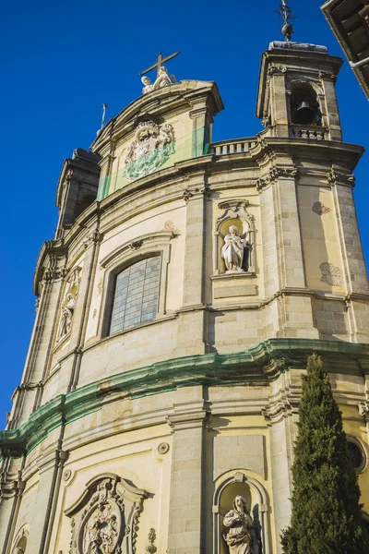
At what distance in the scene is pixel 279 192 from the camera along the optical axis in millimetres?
16406

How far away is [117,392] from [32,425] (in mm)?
3340

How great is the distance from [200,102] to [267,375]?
9.59 m

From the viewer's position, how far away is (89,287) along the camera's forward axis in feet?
60.8

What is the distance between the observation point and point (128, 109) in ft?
70.9

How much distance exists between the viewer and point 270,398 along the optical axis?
1358 cm

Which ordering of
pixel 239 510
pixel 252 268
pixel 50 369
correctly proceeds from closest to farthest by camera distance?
pixel 239 510 < pixel 252 268 < pixel 50 369

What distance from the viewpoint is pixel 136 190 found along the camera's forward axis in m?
18.8

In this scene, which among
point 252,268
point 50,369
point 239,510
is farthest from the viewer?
point 50,369

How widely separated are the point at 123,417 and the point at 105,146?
10538 millimetres

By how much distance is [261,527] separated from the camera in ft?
39.9

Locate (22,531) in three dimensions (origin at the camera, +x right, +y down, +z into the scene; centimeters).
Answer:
(-397, 623, 1614)

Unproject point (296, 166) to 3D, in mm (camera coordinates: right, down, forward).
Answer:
(2889, -2841, 16969)

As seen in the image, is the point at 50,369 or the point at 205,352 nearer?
the point at 205,352

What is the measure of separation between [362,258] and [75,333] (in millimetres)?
7780

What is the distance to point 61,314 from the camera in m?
20.2

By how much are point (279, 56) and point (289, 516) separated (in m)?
13.0

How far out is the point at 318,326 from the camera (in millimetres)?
14414

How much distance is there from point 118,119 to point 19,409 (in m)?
9.85

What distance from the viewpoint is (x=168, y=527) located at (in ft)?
41.2

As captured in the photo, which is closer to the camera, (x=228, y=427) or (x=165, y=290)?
(x=228, y=427)

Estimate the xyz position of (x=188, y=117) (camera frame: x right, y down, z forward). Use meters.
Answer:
(0.13, -4.84, 20.02)

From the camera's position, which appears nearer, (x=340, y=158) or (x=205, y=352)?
(x=205, y=352)
